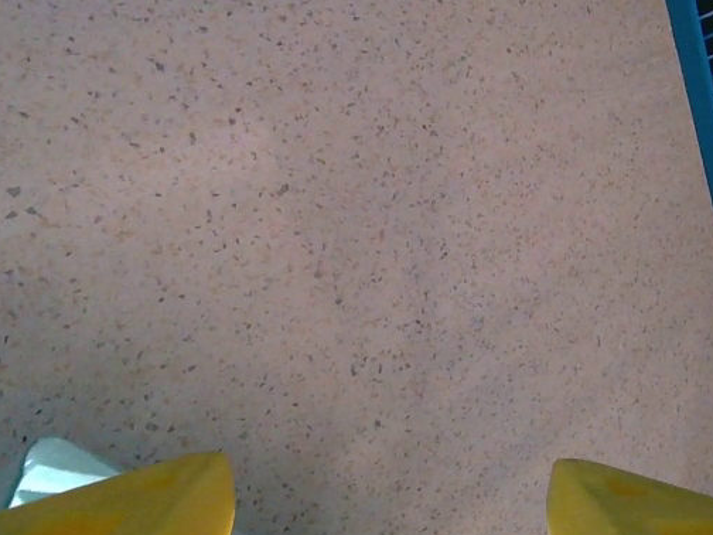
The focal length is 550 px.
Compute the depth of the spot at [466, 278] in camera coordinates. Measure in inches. 12.7 in
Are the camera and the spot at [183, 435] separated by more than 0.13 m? yes
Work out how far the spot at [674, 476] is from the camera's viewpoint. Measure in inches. 16.8 in
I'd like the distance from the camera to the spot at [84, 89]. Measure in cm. 22.6 cm
